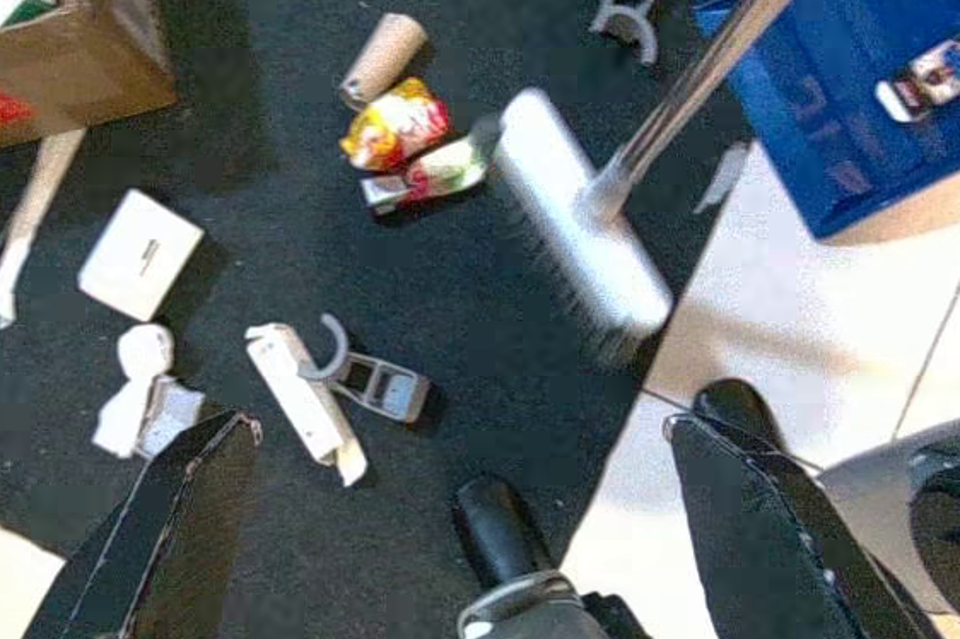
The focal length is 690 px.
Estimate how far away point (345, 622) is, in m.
0.67
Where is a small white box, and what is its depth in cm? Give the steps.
Location: (146, 245)
Opposite edges: (110, 304), (166, 210)
Size in pixels = √((166 − 110)² + (304 − 210)²) = 109 px
Physical size ≈ 10.1 cm
Distance = focal length × physical size ÷ size in pixels = 690 × 10.1 ÷ 109 = 63.9 cm
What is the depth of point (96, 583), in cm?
7.0
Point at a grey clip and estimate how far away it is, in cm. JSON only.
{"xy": [388, 390], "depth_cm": 64.3}
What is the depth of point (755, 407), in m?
0.64
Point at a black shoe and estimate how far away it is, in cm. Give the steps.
Location: (499, 535)
Opposite edges: (465, 547), (528, 516)
Size in pixels = √((528 − 465)² + (547 − 516)²) = 70 px
Physical size ≈ 6.6 cm
Distance = focal length × physical size ÷ size in pixels = 690 × 6.6 ÷ 70 = 65.1 cm
